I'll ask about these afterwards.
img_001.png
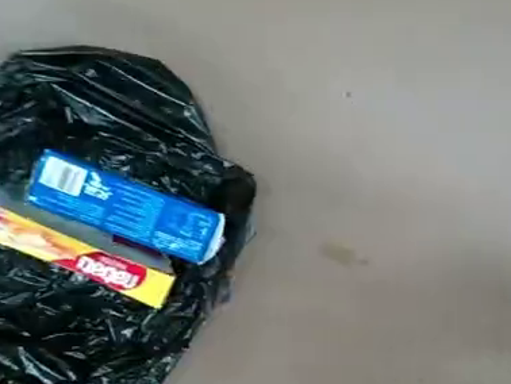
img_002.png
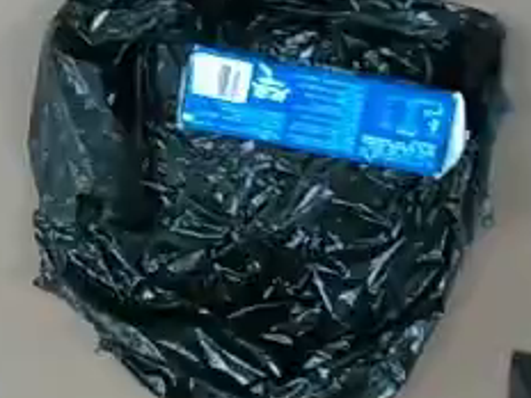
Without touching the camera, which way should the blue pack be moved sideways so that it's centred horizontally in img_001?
right

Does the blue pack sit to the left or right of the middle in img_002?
right

